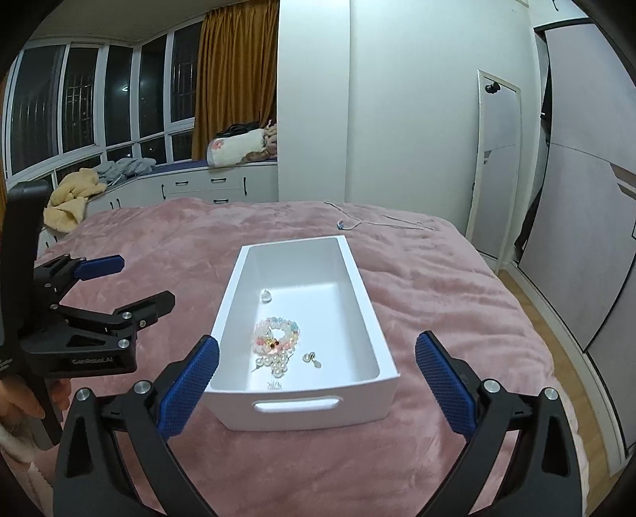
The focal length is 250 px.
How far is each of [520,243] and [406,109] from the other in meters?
1.264

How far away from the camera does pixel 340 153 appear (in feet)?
4.014

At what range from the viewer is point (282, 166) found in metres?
1.277

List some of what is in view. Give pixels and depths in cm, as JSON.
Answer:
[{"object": "bed", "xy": [429, 278], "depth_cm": 45.7}]

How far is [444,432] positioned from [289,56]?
59.40 inches

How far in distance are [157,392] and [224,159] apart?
5.823ft

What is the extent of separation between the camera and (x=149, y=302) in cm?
14.0

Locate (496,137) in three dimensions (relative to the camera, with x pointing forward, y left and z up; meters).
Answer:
(1.076, -1.125, 0.801)

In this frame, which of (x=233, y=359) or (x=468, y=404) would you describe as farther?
(x=233, y=359)

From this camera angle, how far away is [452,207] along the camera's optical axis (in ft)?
4.462

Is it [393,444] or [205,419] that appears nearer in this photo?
[393,444]

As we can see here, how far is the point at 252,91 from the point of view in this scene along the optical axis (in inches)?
67.78

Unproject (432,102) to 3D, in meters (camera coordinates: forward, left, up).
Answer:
(1.052, -0.650, 0.918)

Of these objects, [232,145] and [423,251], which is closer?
[423,251]

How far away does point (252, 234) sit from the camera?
64.5cm

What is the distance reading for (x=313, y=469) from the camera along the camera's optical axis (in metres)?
0.188

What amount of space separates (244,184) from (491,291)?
1.659m

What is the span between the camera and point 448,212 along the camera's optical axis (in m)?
1.379
